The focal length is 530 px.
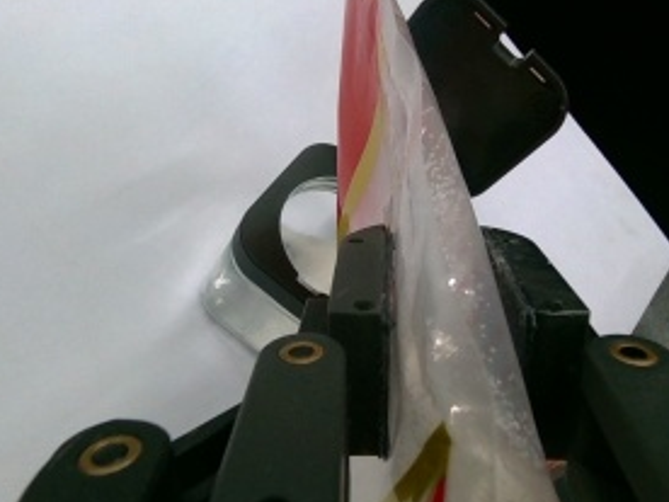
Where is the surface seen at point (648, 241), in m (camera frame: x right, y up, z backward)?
(0.283, 0.009, -0.449)

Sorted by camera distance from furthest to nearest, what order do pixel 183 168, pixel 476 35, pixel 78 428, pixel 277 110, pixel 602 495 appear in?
pixel 277 110, pixel 183 168, pixel 78 428, pixel 476 35, pixel 602 495

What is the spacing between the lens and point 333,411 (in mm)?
64

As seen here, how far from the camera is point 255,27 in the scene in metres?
0.353

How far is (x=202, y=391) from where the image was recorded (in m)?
0.258

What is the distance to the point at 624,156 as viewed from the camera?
0.894 metres

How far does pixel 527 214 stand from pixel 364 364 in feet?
1.145

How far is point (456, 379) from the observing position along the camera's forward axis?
7.2 cm

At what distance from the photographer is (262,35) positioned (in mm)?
353

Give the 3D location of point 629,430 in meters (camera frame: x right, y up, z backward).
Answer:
(0.034, -0.021, -0.057)

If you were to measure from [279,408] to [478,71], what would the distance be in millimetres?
178

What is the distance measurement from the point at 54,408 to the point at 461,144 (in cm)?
20.7

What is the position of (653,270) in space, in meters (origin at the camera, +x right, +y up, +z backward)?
(0.281, -0.017, -0.438)

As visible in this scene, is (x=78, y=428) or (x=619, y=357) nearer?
(x=619, y=357)

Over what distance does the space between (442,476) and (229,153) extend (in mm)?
270

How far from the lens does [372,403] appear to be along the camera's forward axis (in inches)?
3.31

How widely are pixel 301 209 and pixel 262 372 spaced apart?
25.1 cm

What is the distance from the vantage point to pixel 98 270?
260mm

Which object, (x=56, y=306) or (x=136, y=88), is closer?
(x=56, y=306)

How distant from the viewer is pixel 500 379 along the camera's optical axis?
70 millimetres

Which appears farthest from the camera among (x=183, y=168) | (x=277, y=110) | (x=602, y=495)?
(x=277, y=110)

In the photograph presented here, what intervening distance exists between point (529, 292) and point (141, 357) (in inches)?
8.40

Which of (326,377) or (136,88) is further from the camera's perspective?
(136,88)
